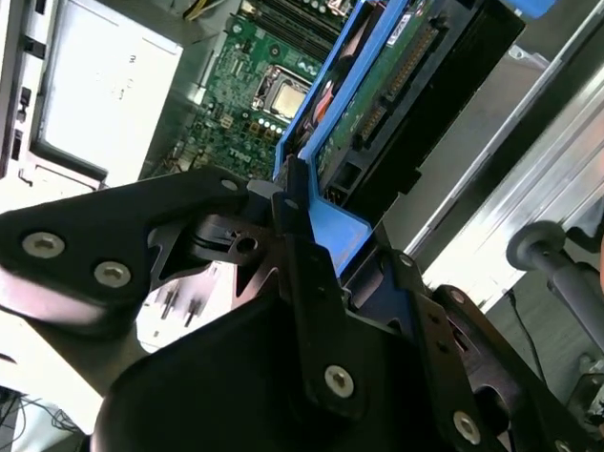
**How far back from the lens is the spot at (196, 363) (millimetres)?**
63 mm

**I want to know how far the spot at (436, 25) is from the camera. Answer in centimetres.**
11.3 cm

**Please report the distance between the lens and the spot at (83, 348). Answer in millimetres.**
64 mm

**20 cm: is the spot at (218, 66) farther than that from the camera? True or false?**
True

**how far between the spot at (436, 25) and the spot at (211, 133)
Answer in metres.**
0.351 m

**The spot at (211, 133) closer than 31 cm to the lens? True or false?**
False

